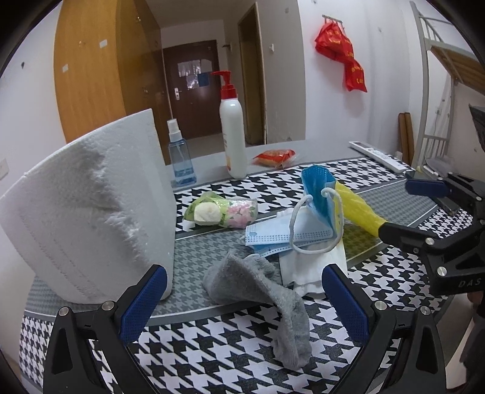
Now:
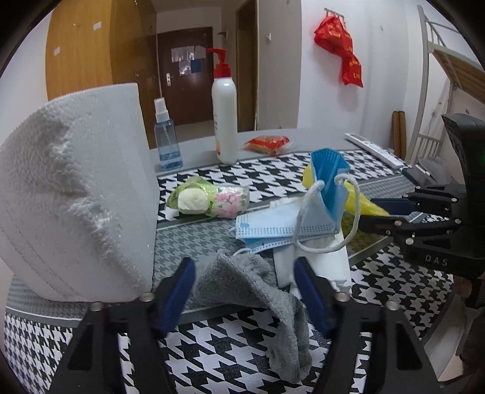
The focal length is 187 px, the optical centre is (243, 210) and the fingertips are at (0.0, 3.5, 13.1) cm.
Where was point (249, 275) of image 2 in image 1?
[255, 273]
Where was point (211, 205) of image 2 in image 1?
[223, 217]
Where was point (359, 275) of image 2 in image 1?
[357, 275]
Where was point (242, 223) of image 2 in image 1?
[251, 232]
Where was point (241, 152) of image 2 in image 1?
[250, 167]
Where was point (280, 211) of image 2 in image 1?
[285, 220]
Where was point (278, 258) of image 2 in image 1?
[283, 261]
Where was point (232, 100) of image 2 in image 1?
[239, 119]
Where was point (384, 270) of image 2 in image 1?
[382, 270]
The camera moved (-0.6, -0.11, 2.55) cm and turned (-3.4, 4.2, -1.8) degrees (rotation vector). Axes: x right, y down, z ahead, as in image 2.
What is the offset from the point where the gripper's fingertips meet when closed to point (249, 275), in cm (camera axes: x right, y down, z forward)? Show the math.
In image 1: (255, 273)
Lens distortion: small
Corrected for the turn = (255, 273) rotated by (3.4, -4.2, 1.8) degrees = (239, 261)
Shift in y = 261 − 275 = -14 px
Pixels from centre = 261 − 210 = 51 px
Depth = (focal length × move down − pixels from centre × move ahead) / shift = (187 × (-0.11) − 51 × 2.55) / (-14) = (-20.57 − 130.05) / (-14) = -150.62 / (-14) = 10.8 cm
Right of the camera ≈ 0.3 cm
Down from the camera ≈ 3.9 cm
From the fingertips = (right, down, depth) − fingertips = (0.3, 3.9, 10.8) − (0.0, 3.5, 13.1) = (0.3, 0.4, -2.3) cm
Between the fingers? yes
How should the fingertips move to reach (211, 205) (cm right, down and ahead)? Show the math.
In image 1: (223, 217)
Lens distortion: small
Corrected for the turn = (223, 217) rotated by (3.4, -4.2, 1.8) degrees = (209, 205)
Shift in x = 209 − 211 = -2 px, too small to triangulate
Depth by eye ≈ 20.0 cm
Right of the camera = (x − centre x) × depth / focal length = (211 − 243) × 20.0 / 187 = -3.4 cm
Down from the camera = (y − centre y) × depth / focal length = (205 − 210) × 20.0 / 187 = -0.5 cm
From the fingertips = (right, down, depth) − fingertips = (-3.4, -0.5, 20.0) − (0.0, 3.5, 13.1) = (-3.4, -4.0, 6.9) cm
Between the fingers? no
